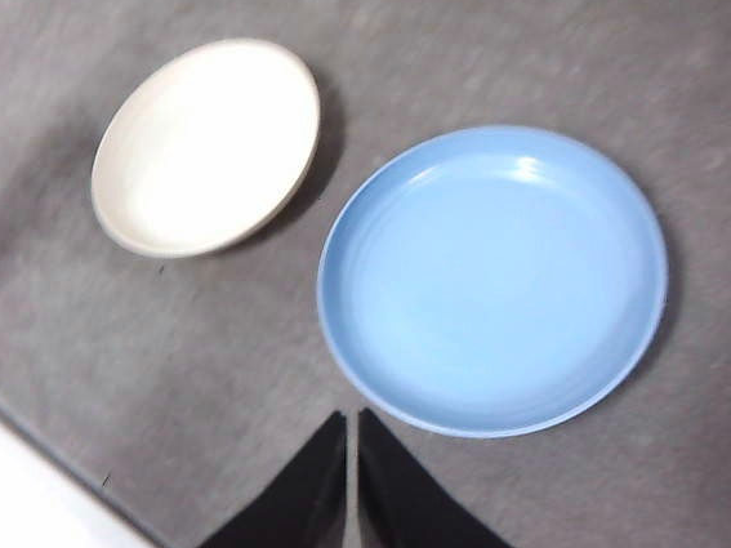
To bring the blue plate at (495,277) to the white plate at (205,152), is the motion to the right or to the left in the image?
left
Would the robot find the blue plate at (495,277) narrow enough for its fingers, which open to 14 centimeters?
no
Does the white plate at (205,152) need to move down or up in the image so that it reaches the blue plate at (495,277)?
down
